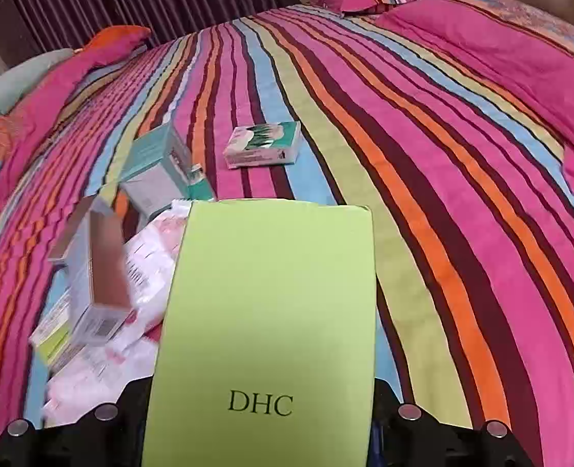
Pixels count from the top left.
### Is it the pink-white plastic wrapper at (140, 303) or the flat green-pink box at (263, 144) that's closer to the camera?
Comparing how far the pink-white plastic wrapper at (140, 303) and the flat green-pink box at (263, 144) are from the camera, the nearer is the pink-white plastic wrapper.

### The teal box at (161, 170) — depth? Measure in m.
In this image, the depth of the teal box at (161, 170) is roughly 0.233 m.

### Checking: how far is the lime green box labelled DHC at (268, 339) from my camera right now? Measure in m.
The estimated depth of the lime green box labelled DHC at (268, 339) from the camera is 0.074 m.

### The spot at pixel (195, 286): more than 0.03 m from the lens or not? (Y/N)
Y.

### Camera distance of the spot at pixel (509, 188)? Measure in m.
The camera sees the spot at pixel (509, 188) at a depth of 0.229 m.

